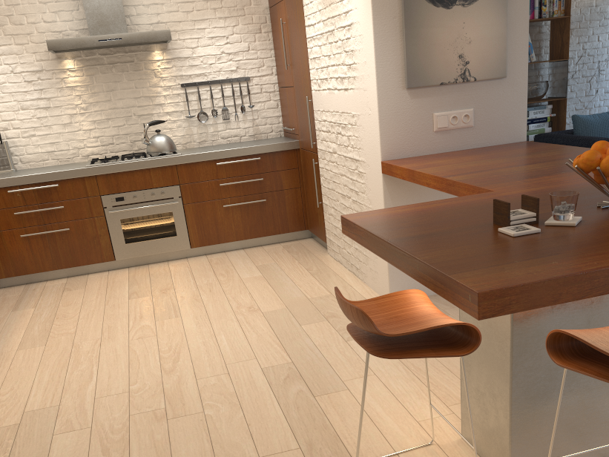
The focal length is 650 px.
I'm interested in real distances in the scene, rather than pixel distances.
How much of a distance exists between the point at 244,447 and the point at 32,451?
99cm

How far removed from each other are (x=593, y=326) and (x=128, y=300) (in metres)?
3.67

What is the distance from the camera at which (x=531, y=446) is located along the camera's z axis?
7.15ft

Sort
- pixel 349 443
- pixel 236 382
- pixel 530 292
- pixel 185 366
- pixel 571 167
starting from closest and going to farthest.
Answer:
pixel 530 292 < pixel 571 167 < pixel 349 443 < pixel 236 382 < pixel 185 366

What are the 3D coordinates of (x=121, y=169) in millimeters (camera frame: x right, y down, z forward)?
(-1559, -483, 5753)

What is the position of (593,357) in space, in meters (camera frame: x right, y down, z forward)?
(0.86, 0.38, 1.86)

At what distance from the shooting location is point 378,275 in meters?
4.41

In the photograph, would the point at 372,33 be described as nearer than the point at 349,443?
No

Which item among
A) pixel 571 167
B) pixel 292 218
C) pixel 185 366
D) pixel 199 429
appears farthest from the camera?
pixel 292 218

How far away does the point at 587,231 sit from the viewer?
198 centimetres

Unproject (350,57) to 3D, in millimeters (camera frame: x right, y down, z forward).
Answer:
(296, -1063, 4363)

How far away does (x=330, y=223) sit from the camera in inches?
214

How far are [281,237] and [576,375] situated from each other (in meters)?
4.29

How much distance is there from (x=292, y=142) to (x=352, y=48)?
1.85 m

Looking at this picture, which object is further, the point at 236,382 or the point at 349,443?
the point at 236,382

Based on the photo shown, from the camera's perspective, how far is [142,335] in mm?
4169

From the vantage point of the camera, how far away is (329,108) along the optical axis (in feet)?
16.3

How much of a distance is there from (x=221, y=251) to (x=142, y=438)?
3.40 meters

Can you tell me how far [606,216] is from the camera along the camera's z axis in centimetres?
214

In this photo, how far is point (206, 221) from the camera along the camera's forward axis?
6025 millimetres

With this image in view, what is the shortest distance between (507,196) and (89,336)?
9.50 ft

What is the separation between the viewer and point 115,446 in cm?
280

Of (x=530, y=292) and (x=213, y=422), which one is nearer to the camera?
(x=530, y=292)
